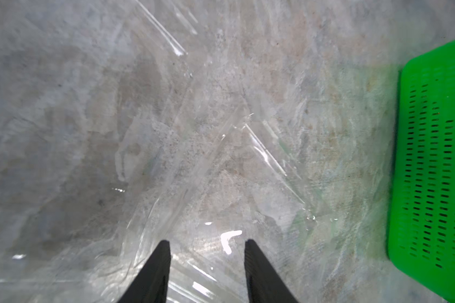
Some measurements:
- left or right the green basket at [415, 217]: right
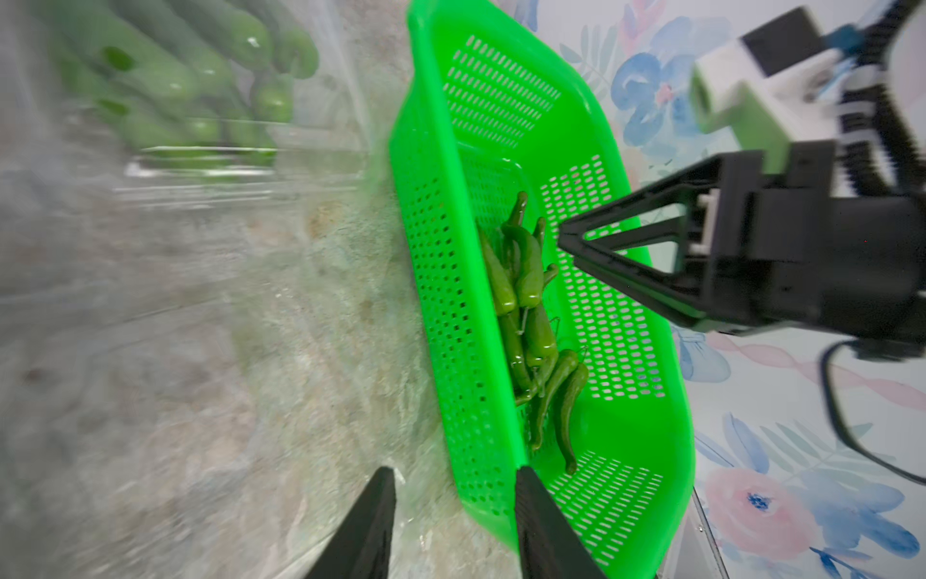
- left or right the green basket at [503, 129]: right
